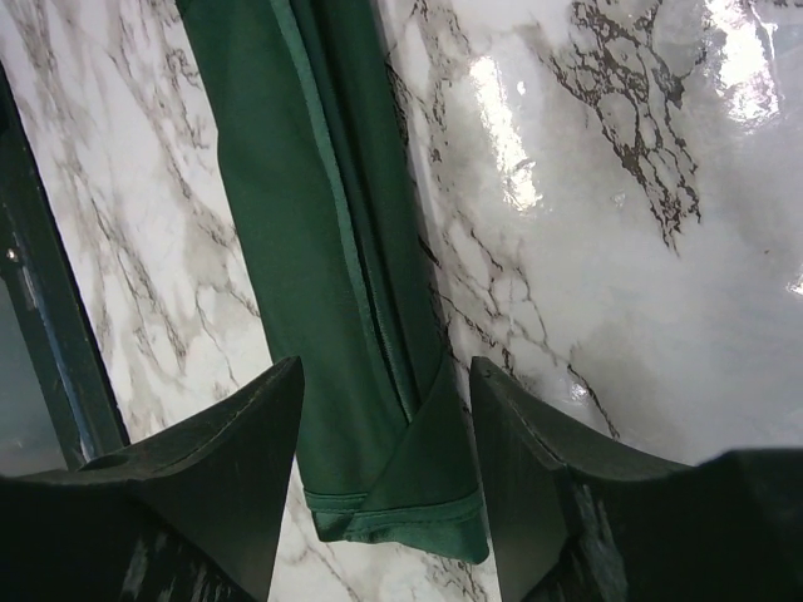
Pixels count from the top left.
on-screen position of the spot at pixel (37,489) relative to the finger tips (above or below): below
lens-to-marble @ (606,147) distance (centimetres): 13.4
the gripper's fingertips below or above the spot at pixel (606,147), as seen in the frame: below
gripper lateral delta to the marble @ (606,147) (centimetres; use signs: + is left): -6.2
